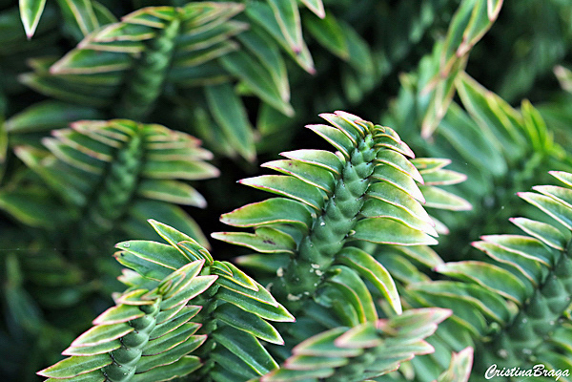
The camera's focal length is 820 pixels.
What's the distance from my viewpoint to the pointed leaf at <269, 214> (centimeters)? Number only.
34.1
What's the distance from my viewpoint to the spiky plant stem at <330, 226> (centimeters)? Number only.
33.4
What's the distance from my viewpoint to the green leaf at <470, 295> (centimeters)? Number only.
39.4
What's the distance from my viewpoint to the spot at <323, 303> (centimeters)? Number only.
36.2
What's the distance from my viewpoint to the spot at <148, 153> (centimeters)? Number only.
43.5
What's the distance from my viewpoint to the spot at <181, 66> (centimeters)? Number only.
45.1
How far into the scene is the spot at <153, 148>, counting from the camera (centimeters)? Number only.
43.0
